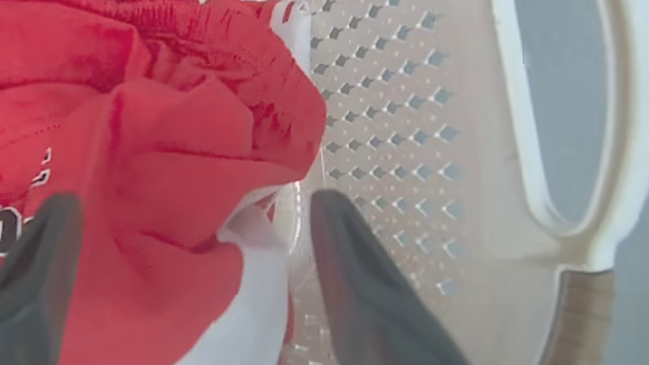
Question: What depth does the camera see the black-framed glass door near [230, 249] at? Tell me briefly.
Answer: I don't see a black-framed glass door.

